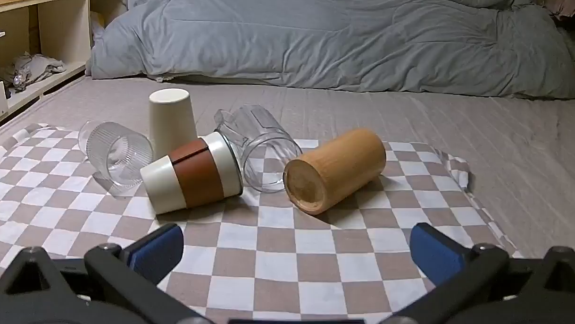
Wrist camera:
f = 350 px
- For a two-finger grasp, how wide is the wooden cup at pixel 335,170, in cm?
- Looks like 6.5 cm.
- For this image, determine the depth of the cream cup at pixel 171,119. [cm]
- About 41.6 cm.
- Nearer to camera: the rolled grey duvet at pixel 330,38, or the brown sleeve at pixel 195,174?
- The brown sleeve.
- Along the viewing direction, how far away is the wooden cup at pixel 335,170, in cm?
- It's about 37.2 cm away.
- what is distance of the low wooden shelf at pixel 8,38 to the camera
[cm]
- About 83.0 cm.
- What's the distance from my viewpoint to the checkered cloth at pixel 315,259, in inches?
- Its depth is about 12.7 in.
